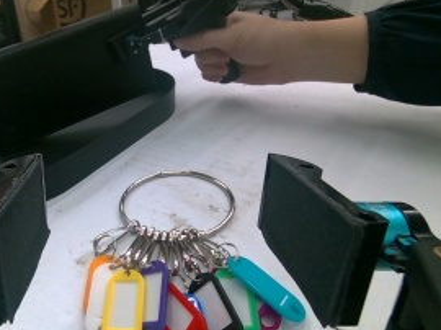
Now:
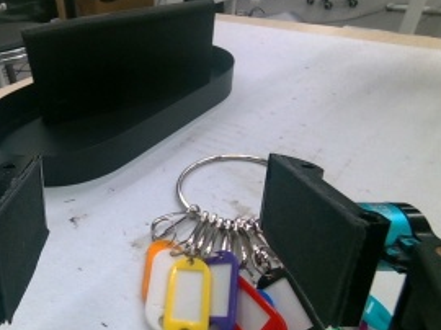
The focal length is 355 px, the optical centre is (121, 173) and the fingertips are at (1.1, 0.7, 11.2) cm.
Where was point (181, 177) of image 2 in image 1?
[125, 194]
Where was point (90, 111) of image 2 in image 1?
[41, 137]
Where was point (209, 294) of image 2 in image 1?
[143, 302]
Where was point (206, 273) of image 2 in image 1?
[141, 283]
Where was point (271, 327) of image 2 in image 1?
[194, 326]
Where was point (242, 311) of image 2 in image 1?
[172, 314]
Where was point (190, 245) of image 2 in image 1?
[127, 258]
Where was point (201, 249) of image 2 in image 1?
[138, 260]
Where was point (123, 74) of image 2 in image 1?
[69, 100]
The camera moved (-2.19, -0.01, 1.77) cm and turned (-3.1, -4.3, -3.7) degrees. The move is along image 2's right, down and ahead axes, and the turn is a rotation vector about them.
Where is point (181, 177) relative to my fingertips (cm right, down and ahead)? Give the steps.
Match in image 1: (125, 194)
Lens distortion: small
Corrected for the turn = (125, 194) rotated by (3.1, 4.3, 3.7) degrees = (151, 176)
Shift in x = 151 - 181 = -30 px
Pixels from centre = 151 - 121 = 30 px
Depth = (focal length × move right - pixels from centre × move ahead) / shift = (355 × (-2.19) - 30 × 1.77) / (-30) = (-777.45 - 53.1) / (-30) = -830.55 / (-30) = 27.7 cm
Right of the camera = (x - centre x) × depth / focal length = (181 - 121) × 27.7 / 355 = 4.7 cm
Down from the camera = (y - centre y) × depth / focal length = (177 - 173) × 27.7 / 355 = 0.3 cm
From the fingertips = (right, down, depth) - fingertips = (4.7, 0.3, 27.7) - (1.1, 0.7, 11.2) = (3.6, -0.4, 16.5) cm
Is that point where the fingertips would close? no
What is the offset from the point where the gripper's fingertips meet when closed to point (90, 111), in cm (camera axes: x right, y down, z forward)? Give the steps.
Match in image 1: (41, 137)
Lens distortion: small
Corrected for the turn = (41, 137) rotated by (3.1, 4.3, 3.7) degrees = (71, 114)
Shift in x = 71 - 90 = -19 px
Pixels from centre = 71 - 121 = -50 px
Depth = (focal length × move right - pixels from centre × move ahead) / shift = (355 × (-2.19) - (-50) × 1.77) / (-19) = (-777.45 - (-88.5)) / (-19) = -688.95 / (-19) = 36.3 cm
Right of the camera = (x - centre x) × depth / focal length = (90 - 121) × 36.3 / 355 = -3.2 cm
Down from the camera = (y - centre y) × depth / focal length = (111 - 173) × 36.3 / 355 = -6.3 cm
From the fingertips = (right, down, depth) - fingertips = (-3.2, -6.3, 36.3) - (1.1, 0.7, 11.2) = (-4.3, -7.0, 25.1) cm
Is that point where the fingertips would close? no
